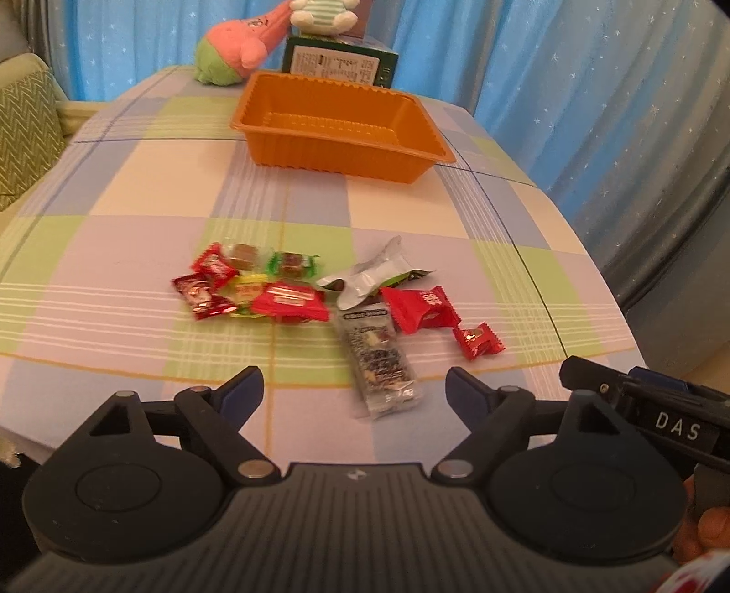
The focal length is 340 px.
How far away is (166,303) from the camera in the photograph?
0.801 feet

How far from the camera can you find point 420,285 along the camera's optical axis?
1.061 ft

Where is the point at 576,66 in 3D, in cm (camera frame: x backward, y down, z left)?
(-63.1, -60.7, -60.5)

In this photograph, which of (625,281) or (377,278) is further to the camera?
(625,281)

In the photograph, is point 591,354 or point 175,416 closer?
point 175,416

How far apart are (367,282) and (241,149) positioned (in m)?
0.28

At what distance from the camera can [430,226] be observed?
0.39 metres

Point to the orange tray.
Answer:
[340, 130]

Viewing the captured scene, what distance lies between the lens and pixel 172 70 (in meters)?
0.60

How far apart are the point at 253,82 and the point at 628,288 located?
4.832 feet

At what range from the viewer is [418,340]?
0.28 m

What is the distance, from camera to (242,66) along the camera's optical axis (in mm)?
518

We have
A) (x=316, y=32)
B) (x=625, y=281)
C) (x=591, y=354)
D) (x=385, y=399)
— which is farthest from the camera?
(x=625, y=281)

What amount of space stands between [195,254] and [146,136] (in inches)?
10.61

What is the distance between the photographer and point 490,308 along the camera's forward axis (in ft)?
1.07

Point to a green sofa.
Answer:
[23,137]

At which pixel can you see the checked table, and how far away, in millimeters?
(137,183), 326 millimeters

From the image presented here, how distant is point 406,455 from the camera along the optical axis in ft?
0.70

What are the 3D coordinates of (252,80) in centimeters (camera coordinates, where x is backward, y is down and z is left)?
(-41.3, -30.2, 15.0)

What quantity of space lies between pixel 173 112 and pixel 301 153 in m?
0.28
